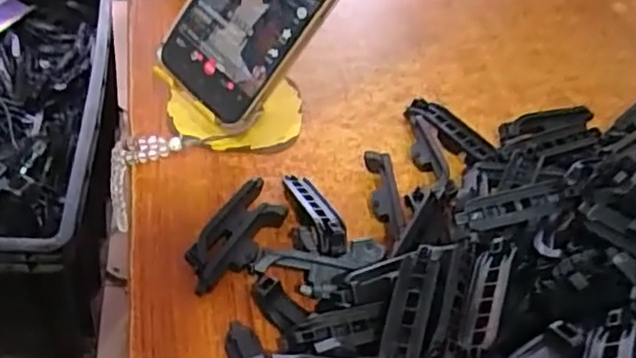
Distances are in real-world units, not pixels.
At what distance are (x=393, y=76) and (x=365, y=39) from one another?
47mm

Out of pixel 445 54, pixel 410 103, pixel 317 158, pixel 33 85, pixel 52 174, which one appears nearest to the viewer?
pixel 317 158

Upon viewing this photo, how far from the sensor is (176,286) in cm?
35.2

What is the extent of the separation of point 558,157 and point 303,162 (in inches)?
6.49

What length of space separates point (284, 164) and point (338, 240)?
8.9 centimetres

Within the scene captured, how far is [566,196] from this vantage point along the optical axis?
1.304 ft

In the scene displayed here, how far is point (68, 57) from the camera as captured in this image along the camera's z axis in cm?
98.6

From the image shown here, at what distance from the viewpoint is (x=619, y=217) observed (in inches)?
14.35

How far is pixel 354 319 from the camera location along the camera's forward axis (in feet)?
1.068

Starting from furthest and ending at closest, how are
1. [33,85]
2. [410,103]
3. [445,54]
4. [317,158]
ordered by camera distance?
[33,85], [445,54], [410,103], [317,158]

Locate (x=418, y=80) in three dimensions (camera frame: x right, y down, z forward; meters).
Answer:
(0.074, -0.073, 0.515)

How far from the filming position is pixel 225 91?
15.75 inches

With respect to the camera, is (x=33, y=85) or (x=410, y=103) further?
(x=33, y=85)

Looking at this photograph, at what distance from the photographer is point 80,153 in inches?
30.68

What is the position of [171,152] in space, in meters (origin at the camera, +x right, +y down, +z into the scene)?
(-0.093, -0.017, 0.409)

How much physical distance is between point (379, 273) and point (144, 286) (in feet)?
0.415

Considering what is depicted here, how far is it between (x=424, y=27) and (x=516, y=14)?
0.305 ft

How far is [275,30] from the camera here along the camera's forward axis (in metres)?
0.388

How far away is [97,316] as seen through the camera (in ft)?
3.137

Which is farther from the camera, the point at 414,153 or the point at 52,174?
the point at 52,174

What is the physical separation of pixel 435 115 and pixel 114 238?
74.5 centimetres

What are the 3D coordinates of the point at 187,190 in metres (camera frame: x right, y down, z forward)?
(-0.081, 0.007, 0.400)
